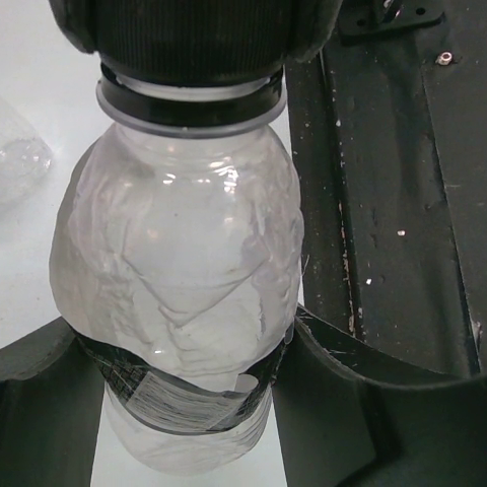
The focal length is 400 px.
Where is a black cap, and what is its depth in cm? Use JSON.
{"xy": [190, 43], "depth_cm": 5.6}
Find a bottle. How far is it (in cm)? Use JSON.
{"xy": [175, 261], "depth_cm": 7.5}
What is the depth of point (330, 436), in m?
0.074
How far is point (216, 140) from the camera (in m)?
0.069
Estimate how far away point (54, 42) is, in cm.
38.0
